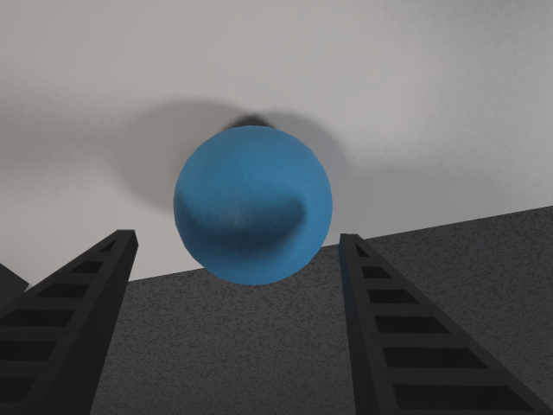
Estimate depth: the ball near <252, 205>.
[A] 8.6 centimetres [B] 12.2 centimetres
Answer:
[B]
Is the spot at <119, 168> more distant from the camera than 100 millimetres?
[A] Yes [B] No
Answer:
[A]
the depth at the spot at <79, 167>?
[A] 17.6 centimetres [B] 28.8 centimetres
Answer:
[A]
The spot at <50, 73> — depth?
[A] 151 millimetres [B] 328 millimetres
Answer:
[A]
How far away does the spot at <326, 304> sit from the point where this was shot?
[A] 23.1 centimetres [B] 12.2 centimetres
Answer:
[A]
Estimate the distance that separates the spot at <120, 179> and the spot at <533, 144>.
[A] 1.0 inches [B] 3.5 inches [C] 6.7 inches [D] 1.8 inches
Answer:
[C]
